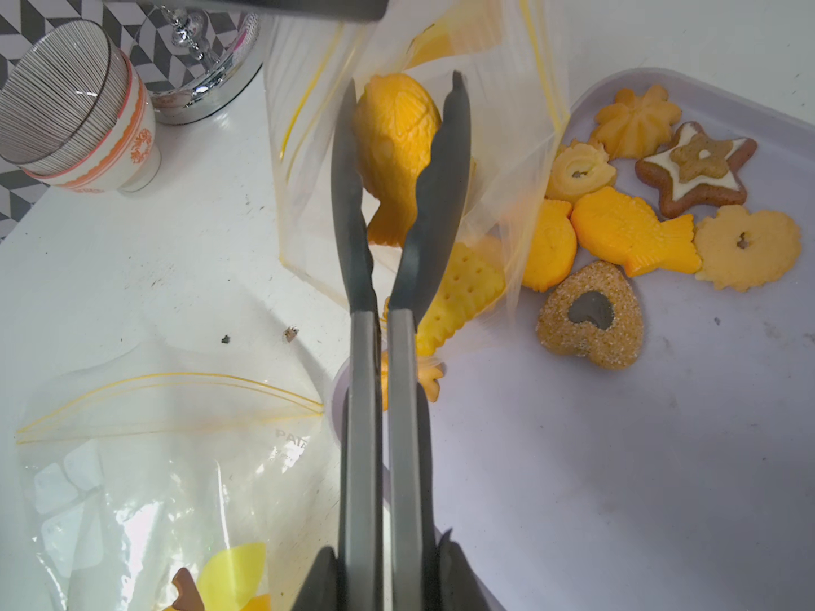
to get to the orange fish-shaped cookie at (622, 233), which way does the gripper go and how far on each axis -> 13.2 cm right, 5.1 cm up, 13.1 cm forward.
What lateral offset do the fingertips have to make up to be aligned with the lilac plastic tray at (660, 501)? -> 13.5 cm right.
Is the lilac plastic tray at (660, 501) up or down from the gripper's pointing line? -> Down.
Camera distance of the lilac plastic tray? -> Approx. 16.9 cm.
